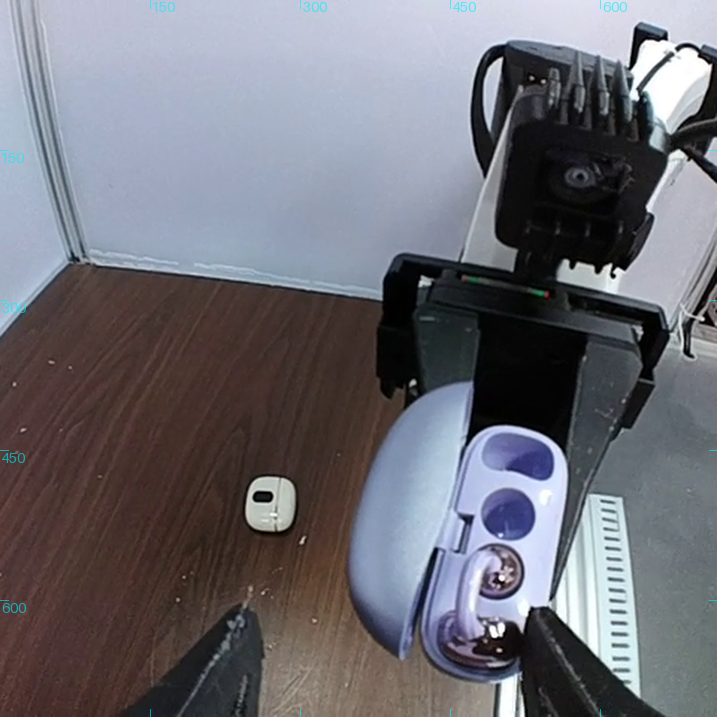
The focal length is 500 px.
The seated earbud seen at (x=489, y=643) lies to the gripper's right.
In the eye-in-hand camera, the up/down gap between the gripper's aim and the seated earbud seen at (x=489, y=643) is three millimetres down.
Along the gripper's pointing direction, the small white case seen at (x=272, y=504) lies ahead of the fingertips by two hundred seventy-nine millimetres.
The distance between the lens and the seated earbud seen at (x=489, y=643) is ninety-three millimetres.
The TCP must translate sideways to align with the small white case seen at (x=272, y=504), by one hundred five millimetres to the left.
